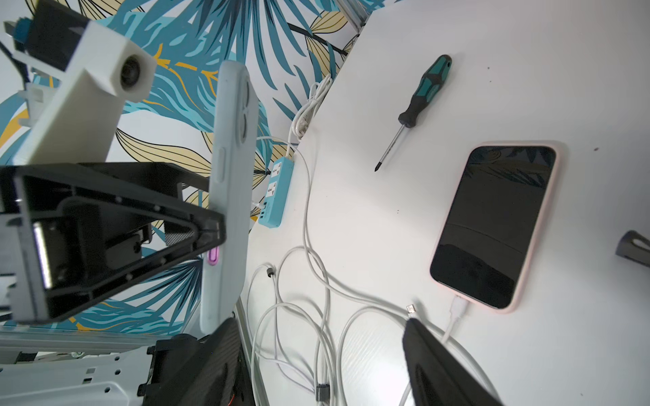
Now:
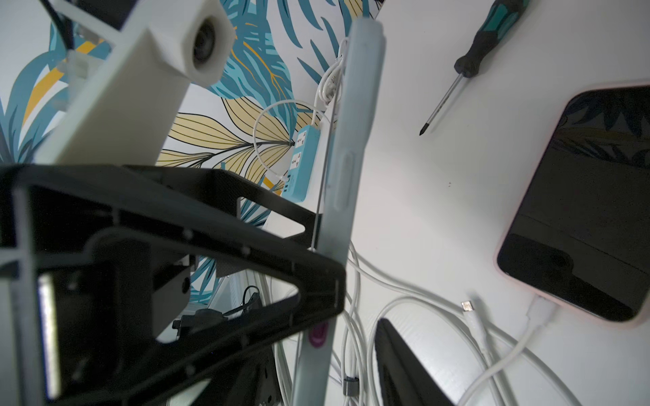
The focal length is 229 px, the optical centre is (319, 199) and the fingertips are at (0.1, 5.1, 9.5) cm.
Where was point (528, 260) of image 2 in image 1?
[449, 266]
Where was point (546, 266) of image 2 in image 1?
[460, 269]
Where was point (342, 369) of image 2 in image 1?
[315, 378]
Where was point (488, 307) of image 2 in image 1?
[426, 309]
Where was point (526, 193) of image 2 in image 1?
[449, 213]
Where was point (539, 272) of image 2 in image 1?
[456, 275]
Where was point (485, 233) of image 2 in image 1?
[423, 248]
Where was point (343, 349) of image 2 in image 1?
[315, 360]
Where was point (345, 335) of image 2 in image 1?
[317, 347]
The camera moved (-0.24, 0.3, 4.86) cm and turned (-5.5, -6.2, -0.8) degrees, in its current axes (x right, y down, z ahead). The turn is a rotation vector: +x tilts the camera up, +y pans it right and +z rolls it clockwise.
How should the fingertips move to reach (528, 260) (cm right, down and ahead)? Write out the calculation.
In image 1: (449, 266)
Lens distortion: small
Without the rotation = (449, 266) rotated by (5.5, 6.2, 0.8) degrees = (479, 249)
Shift in x = 479 − 528 = -49 px
Pixels from centre = 479 − 319 = 160 px
Depth = (focal length × move right − pixels from centre × move ahead) / shift = (229 × (-0.24) − 160 × 4.86) / (-49) = (-54.96 − 777.6) / (-49) = -832.56 / (-49) = 17.0 cm
Right of the camera ≈ 15.6 cm
Down from the camera ≈ 4.2 cm
Offset = (right, down, depth) − fingertips = (15.6, 4.2, 17.0) − (0.1, 5.1, 9.5) = (15.5, -0.9, 7.5) cm
Between the fingers? no
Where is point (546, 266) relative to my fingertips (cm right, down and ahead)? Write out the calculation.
In image 1: (460, 269)
Lens distortion: small
Without the rotation = (460, 269) rotated by (5.5, 6.2, 0.8) degrees = (491, 252)
Shift in x = 491 − 546 = -55 px
Pixels from centre = 491 − 319 = 172 px
Depth = (focal length × move right − pixels from centre × move ahead) / shift = (229 × (-0.24) − 172 × 4.86) / (-55) = (-54.96 − 835.92) / (-55) = -890.88 / (-55) = 16.2 cm
Right of the camera ≈ 16.1 cm
Down from the camera ≈ 4.4 cm
Offset = (right, down, depth) − fingertips = (16.1, 4.4, 16.2) − (0.1, 5.1, 9.5) = (16.0, -0.7, 6.7) cm
Between the fingers? no
